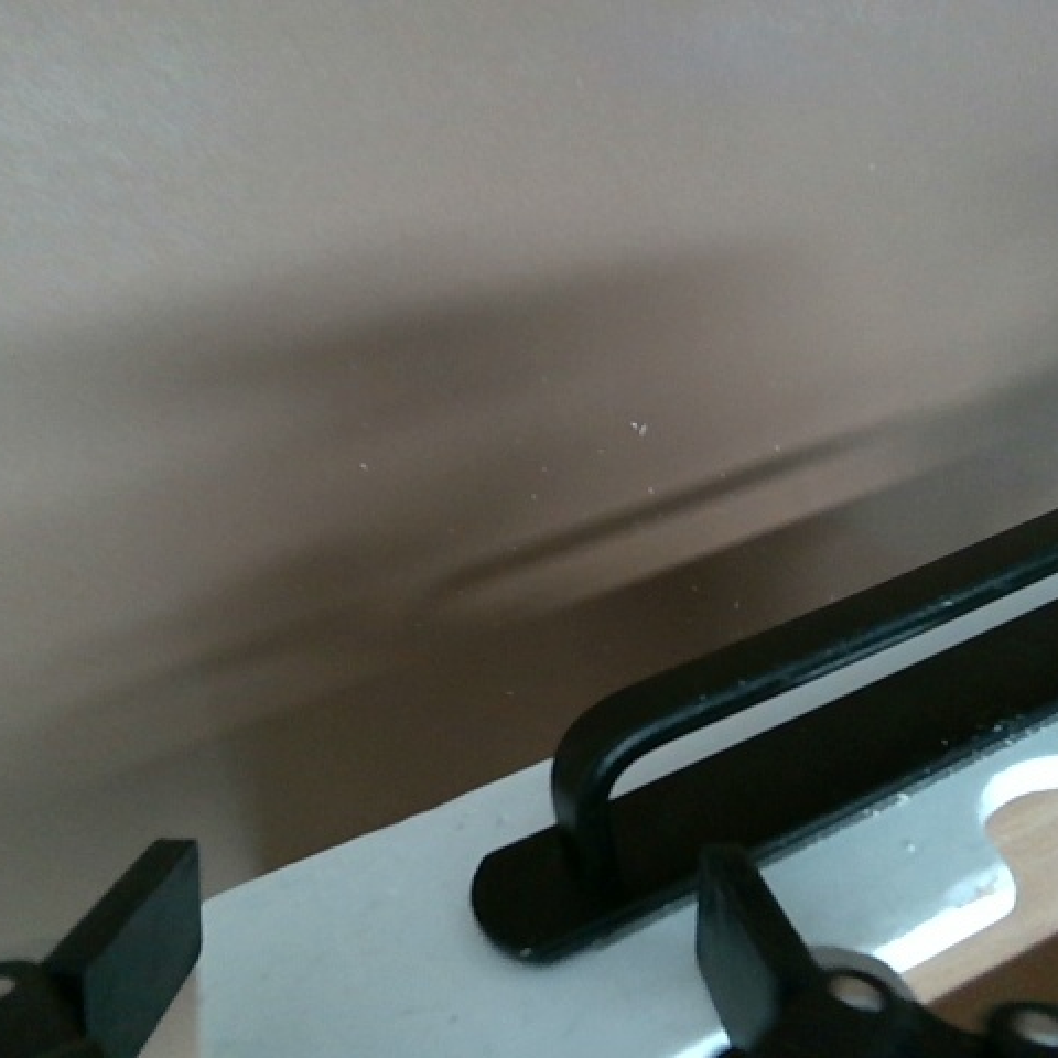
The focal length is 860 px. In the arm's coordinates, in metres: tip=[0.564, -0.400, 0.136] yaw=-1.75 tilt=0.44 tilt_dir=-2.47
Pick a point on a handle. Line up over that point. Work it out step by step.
Handle: at (772, 662)
Going straight down, the gripper lands at: (337, 588)
Error right in the picture: about 0.060 m
Error up in the picture: about 0.037 m (measured in the arm's xy plane; from this camera angle, the point appears below the landing spot)
Picture right, in the arm's axes = (cos(yaw), sin(yaw)) = (cos(-1.75), sin(-1.75)) = (-0.178, -0.984)
Picture up, in the arm's axes = (-sin(yaw), cos(yaw)) = (0.984, -0.178)
Move = error right * picture right + error up * picture up = 0.060 * (-0.178, -0.984) + 0.037 * (0.984, -0.178) = (0.026, -0.066) m
Goal = tip + move = (0.564, -0.400) + (0.026, -0.066) = (0.590, -0.466) m
Distance to move = sqrt(0.026^2 + (-0.066)^2) = 0.071 m
Lined up already (within 0.02 m)? 0.071 >= 0.02, so no
